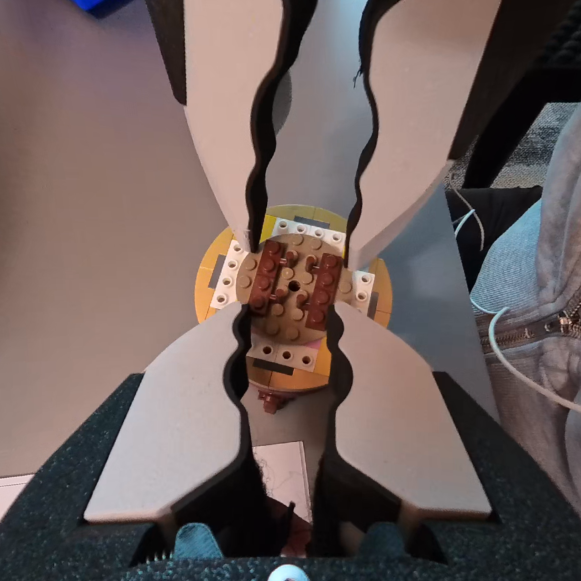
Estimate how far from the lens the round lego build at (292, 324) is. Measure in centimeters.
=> 14.6
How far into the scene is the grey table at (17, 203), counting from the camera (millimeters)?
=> 240
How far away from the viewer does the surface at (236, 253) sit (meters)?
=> 0.162
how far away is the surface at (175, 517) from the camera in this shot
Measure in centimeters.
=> 5.9
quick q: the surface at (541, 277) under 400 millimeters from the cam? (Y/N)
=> Y
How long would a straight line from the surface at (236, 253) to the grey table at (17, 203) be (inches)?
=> 6.8
